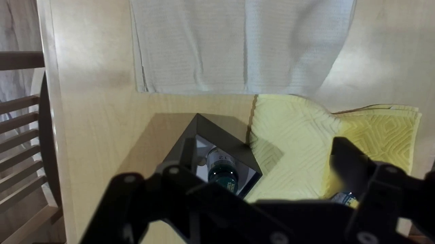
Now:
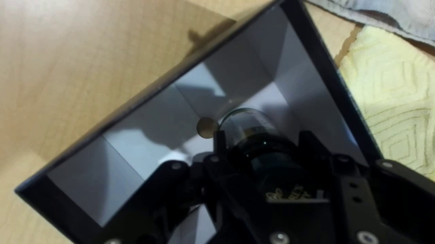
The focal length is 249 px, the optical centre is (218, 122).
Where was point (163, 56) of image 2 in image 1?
[171, 139]
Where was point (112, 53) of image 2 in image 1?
[150, 145]
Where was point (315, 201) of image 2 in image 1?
on the gripper
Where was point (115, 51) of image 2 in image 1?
[151, 144]
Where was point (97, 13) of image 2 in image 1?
[140, 132]
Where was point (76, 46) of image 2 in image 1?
[136, 147]
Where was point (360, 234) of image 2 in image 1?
on the gripper
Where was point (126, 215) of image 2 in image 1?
on the gripper
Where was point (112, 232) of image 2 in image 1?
on the gripper
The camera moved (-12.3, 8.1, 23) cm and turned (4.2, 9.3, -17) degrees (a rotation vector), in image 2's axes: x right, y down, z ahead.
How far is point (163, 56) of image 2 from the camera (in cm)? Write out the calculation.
Same point in image 1: (171, 139)
Lens distortion: small
With the camera's turn undone = (171, 139) rotated by (-4.2, -9.3, 17) degrees = (122, 137)
Parallax in y = 137 − 56 = 81 px
Pixels from centre = 137 − 122 = 15 px
Depth = (focal length × move down − pixels from centre × move ahead) ÷ parallax = (249 × 8.1 − 15 × 23) ÷ 81 = (2016.9 − 345) ÷ 81 = 1671.9 ÷ 81 = 20.6 cm
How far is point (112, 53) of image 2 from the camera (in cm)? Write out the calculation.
Same point in image 1: (150, 145)
Lens distortion: small
With the camera's turn undone = (150, 145) rotated by (-4.2, -9.3, 17) degrees = (97, 137)
Parallax in y = 137 − 53 = 84 px
Pixels from centre = 137 − 122 = 15 px
Depth = (focal length × move down − pixels from centre × move ahead) ÷ parallax = (249 × 8.1 − 15 × 23) ÷ 84 = (2016.9 − 345) ÷ 84 = 1671.9 ÷ 84 = 19.9 cm
